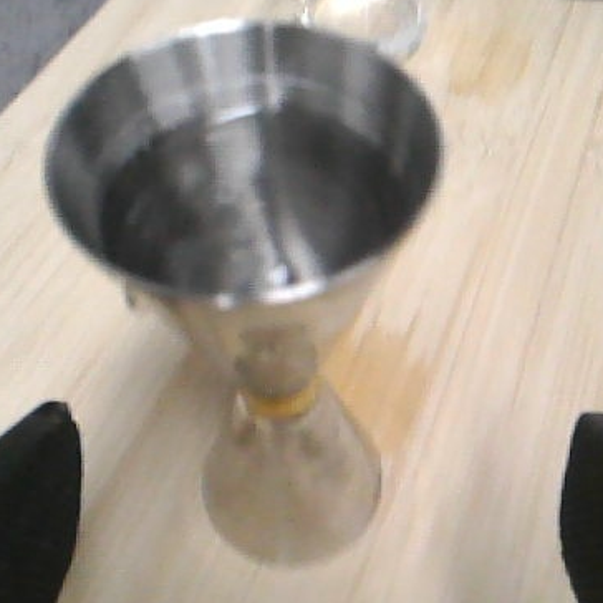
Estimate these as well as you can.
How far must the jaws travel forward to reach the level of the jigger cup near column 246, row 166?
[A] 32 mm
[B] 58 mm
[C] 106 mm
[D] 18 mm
[A] 32 mm
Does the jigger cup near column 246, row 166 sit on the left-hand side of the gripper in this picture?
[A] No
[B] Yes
[B] Yes
